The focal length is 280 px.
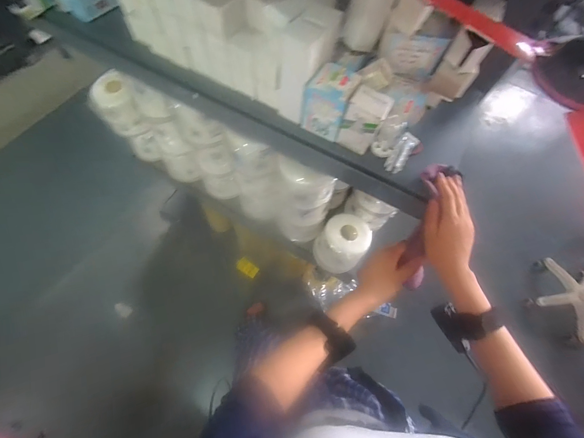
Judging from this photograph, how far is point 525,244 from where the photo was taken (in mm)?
1488

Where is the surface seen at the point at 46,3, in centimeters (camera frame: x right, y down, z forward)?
(-45.4, -39.9, 52.5)

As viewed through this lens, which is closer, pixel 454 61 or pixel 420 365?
pixel 454 61

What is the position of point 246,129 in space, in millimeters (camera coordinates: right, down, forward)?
(-89, -173, 547)

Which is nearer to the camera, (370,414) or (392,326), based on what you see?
(370,414)

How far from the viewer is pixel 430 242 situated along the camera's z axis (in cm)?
42.8

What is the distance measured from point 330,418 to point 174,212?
1.25m

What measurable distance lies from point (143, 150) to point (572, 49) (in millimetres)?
1046

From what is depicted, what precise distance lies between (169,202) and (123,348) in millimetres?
740

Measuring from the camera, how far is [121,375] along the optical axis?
1317 millimetres

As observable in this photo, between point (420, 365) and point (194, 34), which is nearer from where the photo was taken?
point (194, 34)

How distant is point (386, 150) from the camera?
453mm

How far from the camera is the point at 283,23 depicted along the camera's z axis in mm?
368

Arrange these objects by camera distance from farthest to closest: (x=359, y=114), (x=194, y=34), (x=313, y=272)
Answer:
(x=313, y=272), (x=194, y=34), (x=359, y=114)

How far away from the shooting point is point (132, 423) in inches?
48.48

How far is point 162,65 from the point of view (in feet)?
1.64

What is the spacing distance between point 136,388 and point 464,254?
5.002 ft

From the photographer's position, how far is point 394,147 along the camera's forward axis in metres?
0.45

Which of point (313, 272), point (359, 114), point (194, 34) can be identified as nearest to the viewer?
point (359, 114)

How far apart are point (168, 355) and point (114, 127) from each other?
3.784 feet

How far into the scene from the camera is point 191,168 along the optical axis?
2.987ft

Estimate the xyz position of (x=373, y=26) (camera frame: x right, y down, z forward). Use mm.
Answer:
(123, -290, 428)

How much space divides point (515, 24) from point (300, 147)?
0.39m
